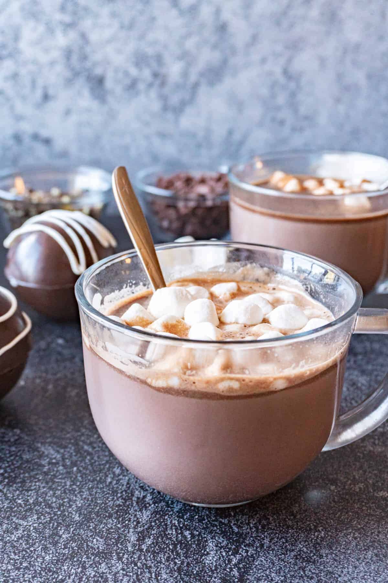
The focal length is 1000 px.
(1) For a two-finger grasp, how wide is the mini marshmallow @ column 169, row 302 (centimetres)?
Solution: It's about 1 centimetre across.
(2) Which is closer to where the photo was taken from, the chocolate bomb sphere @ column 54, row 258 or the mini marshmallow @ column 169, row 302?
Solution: It looks like the mini marshmallow is nearer.
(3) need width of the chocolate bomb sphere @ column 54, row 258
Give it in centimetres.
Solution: Something like 6 centimetres.
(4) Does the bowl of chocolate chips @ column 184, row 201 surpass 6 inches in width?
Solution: no
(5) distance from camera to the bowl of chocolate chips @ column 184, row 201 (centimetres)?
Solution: About 66 centimetres from the camera.
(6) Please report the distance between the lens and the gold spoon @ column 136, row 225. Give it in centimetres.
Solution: It's 43 centimetres away.
